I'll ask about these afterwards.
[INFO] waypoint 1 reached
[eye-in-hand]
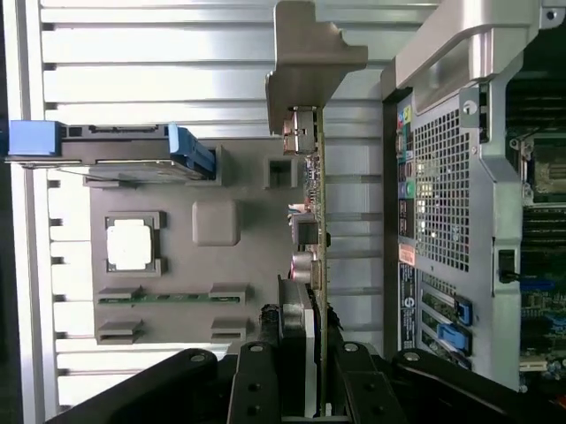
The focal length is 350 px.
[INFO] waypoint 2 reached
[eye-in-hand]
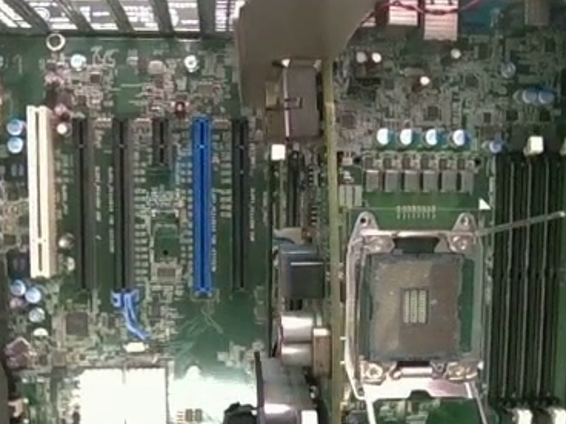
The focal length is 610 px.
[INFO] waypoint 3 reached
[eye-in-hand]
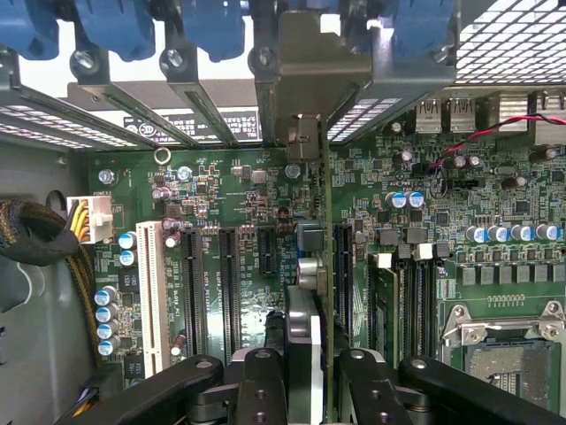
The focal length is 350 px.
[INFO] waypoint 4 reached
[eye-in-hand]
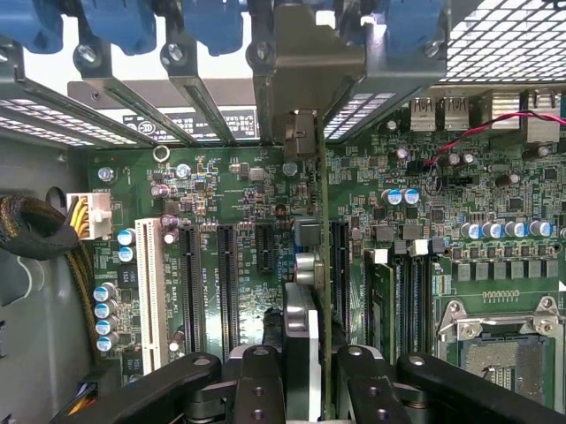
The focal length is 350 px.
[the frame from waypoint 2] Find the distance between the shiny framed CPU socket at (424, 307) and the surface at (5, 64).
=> 10.1 in or so.
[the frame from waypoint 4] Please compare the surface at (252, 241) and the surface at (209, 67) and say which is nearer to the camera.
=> The surface at (209, 67) is closest.
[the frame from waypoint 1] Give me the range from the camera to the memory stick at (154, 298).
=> 13.5 in, roughly.
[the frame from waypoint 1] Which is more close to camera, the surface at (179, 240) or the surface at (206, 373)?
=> The surface at (206, 373) is closer.
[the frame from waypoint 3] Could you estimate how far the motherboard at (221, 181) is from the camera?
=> Close to 7.4 in.
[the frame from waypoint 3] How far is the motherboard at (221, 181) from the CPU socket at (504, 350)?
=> It's about 7.3 in.
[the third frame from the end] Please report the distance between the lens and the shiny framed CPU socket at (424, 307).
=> I'd say 13.1 in.
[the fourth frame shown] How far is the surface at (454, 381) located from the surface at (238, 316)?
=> Approximately 5.0 in.
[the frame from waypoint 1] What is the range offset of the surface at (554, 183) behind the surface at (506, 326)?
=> My estimate is 5.8 in.
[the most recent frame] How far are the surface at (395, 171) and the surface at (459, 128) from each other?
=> My estimate is 1.5 in.
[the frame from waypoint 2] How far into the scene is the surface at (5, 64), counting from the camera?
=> Approximately 12.1 in.
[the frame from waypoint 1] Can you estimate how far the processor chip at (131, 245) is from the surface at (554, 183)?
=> Looks like 16.9 in.
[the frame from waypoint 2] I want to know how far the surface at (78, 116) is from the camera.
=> Looks like 12.3 in.
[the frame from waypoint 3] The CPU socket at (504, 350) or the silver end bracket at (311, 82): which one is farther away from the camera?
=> The CPU socket.
